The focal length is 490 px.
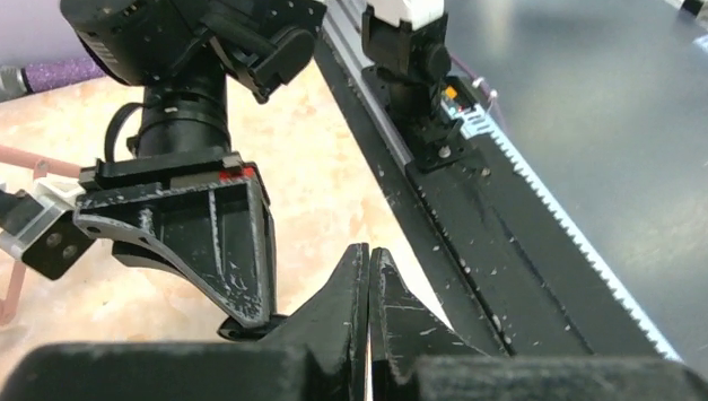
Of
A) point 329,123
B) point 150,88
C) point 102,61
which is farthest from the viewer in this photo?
point 329,123

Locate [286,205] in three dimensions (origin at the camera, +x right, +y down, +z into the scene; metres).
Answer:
(-0.075, 0.005, 0.544)

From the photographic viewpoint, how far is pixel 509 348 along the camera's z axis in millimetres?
433

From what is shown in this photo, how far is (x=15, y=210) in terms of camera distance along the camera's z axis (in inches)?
11.33

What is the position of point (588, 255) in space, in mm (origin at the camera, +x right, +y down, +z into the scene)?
(234, 55, 478)

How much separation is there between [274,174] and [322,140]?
7.5 cm

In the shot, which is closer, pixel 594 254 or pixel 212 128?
pixel 212 128

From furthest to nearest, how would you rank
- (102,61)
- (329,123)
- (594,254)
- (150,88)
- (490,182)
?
(329,123) > (490,182) > (594,254) > (150,88) > (102,61)

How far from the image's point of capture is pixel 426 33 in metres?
0.484

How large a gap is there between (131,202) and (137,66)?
8.6 centimetres

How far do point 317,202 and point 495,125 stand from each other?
0.780 ft

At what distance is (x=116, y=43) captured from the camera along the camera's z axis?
278mm

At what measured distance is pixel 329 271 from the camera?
0.491 m

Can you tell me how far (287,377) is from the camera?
33 mm

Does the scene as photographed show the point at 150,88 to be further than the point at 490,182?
No

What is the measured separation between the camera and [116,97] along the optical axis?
0.675 metres

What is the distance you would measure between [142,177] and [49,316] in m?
0.293

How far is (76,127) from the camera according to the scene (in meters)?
0.643

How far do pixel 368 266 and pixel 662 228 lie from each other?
482 millimetres

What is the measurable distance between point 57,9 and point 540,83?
26.57 inches

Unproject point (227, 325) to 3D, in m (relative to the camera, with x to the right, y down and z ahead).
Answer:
(-0.067, 0.066, 0.260)

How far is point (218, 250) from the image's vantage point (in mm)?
267

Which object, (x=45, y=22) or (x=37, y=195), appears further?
(x=45, y=22)
